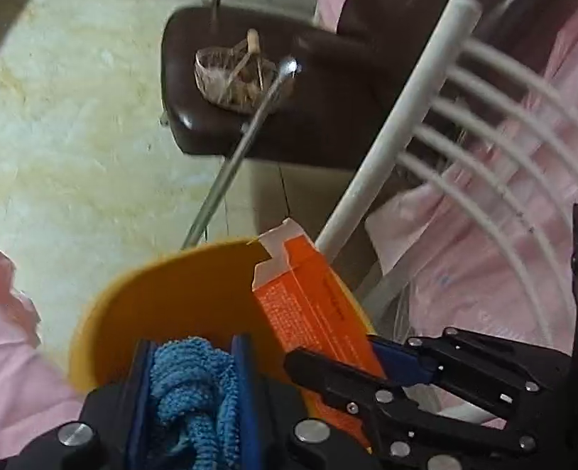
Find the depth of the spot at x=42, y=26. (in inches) 56.9 in.
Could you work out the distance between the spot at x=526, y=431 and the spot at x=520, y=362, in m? My estimate is 0.052 m.
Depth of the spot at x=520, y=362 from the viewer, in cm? The depth is 18.2 cm.
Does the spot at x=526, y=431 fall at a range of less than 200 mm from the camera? yes
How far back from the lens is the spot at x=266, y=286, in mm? Looks like 193 mm.
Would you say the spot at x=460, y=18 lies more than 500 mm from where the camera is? no
